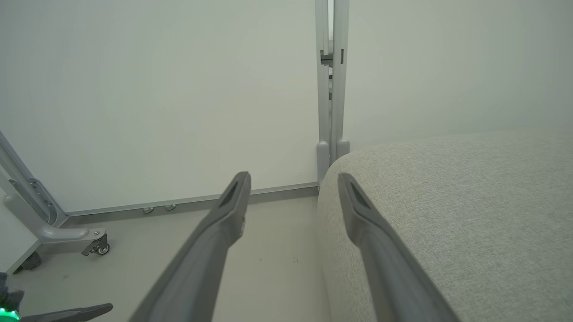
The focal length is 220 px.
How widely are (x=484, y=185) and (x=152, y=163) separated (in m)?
0.77

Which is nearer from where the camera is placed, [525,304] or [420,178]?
[525,304]

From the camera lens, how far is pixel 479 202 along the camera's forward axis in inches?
9.62

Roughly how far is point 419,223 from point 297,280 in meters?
0.40

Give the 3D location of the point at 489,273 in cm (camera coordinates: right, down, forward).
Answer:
(17.4, 9.8, 17.9)

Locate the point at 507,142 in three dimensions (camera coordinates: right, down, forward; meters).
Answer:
(0.362, -0.029, 0.344)

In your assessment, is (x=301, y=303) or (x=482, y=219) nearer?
(x=482, y=219)

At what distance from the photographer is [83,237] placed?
636 mm

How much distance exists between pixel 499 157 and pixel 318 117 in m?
0.42

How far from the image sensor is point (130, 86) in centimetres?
55.6

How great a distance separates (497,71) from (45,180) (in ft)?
4.65

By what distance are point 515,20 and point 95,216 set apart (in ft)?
4.74

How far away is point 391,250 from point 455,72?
0.74 meters

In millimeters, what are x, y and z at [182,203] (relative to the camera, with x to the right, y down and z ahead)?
(-361, 151, 754)

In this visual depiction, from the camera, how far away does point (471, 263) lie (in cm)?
19.1

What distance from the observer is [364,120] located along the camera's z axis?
2.154ft

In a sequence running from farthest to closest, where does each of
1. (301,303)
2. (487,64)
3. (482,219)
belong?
(487,64) → (301,303) → (482,219)

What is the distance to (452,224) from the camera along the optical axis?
23.0cm

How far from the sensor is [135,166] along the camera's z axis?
0.67 metres

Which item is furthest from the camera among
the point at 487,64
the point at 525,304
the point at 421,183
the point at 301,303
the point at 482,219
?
the point at 487,64

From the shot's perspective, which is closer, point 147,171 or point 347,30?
point 347,30

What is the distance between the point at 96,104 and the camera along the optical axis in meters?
0.57

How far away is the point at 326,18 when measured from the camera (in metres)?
0.53
